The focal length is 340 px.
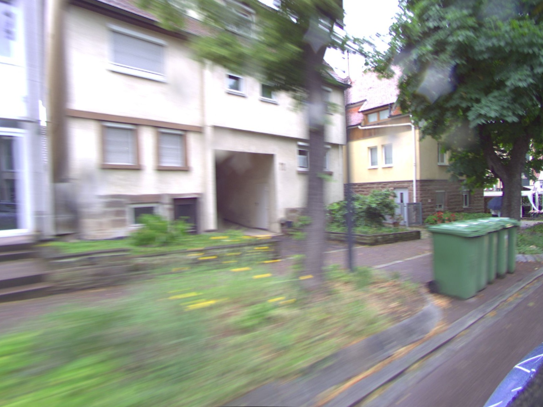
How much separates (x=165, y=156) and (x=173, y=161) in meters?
0.30

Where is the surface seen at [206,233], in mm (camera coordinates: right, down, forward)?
(-1790, 811, 9220)

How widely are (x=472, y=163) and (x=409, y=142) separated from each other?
29.8ft

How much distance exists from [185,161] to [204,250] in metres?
4.56

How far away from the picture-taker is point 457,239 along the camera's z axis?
205 inches

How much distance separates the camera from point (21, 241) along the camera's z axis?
23.7ft

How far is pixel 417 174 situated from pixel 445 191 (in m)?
3.08

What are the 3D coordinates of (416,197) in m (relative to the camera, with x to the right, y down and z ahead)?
(8.16, -0.32, 19.48)

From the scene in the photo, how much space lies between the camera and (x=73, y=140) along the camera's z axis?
8225mm

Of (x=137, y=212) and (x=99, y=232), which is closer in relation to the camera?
(x=99, y=232)

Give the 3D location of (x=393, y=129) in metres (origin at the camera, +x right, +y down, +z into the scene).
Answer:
(7.27, -4.27, 20.59)

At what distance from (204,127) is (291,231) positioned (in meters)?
5.09

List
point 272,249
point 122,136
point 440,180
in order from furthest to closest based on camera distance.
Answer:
point 440,180 > point 122,136 > point 272,249

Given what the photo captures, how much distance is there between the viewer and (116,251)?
5615 mm

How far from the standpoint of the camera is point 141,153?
9461 mm

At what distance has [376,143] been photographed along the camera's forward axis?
2164 cm

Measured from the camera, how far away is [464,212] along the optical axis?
20074 millimetres

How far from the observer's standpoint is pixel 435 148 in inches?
794

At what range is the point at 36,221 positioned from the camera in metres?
7.45

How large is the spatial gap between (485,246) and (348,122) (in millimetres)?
2910

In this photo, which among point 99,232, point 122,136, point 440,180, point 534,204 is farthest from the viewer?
point 534,204

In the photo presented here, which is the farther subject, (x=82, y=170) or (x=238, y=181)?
(x=238, y=181)

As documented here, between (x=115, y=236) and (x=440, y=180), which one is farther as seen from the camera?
(x=440, y=180)
